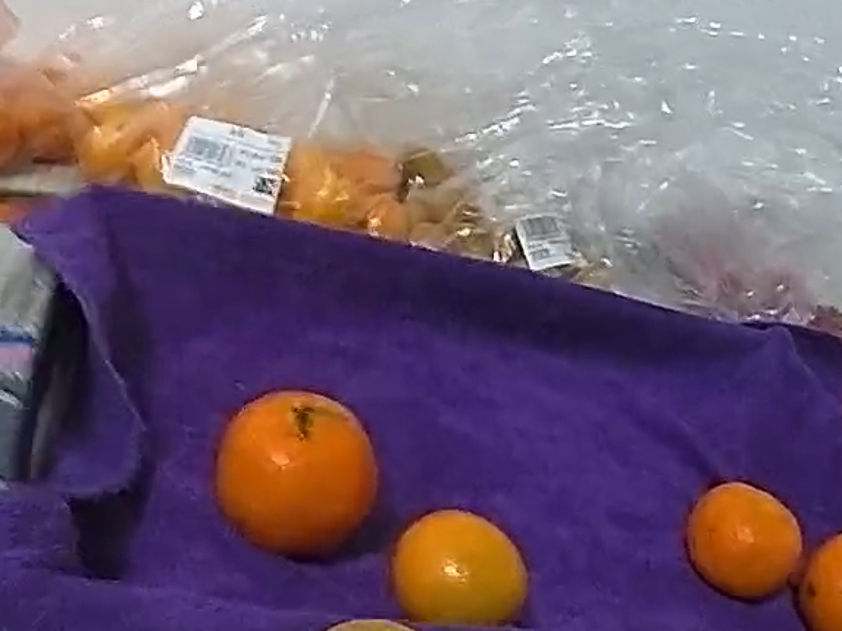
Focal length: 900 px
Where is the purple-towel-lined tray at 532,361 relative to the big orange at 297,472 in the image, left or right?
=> right
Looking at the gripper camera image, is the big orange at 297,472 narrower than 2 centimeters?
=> no
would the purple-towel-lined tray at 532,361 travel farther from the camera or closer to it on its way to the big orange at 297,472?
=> closer
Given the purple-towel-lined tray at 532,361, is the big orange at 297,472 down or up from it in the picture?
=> down
